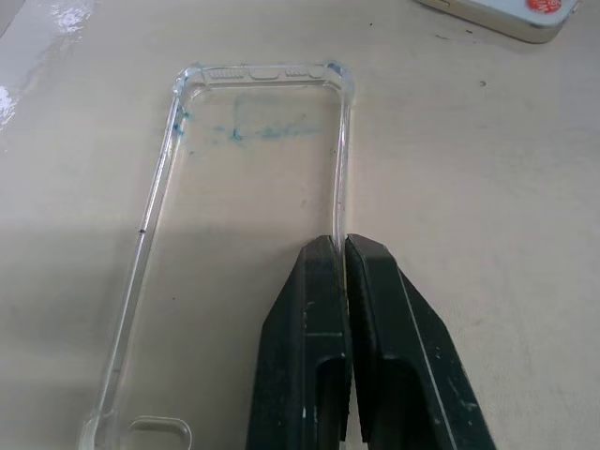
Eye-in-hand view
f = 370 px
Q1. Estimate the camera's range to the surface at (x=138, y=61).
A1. 0.139 m

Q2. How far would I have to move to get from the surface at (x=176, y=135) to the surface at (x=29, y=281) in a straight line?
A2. 0.063 m

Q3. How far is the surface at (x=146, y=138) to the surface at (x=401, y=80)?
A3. 0.087 m

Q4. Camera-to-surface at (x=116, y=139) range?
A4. 0.126 m

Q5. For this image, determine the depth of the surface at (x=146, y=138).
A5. 0.124 m

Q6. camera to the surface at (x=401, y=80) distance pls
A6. 0.122 m

